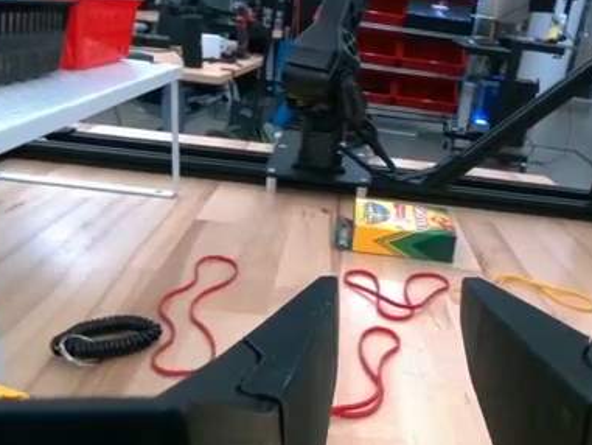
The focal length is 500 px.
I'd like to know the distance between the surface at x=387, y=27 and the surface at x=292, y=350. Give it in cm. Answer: 401.6 cm
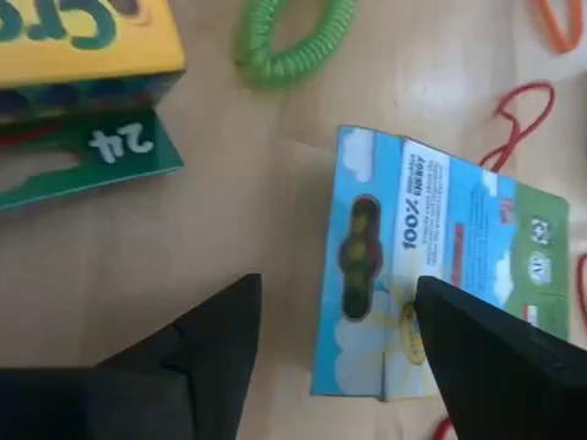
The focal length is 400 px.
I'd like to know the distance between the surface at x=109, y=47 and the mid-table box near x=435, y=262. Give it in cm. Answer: 9.6 cm
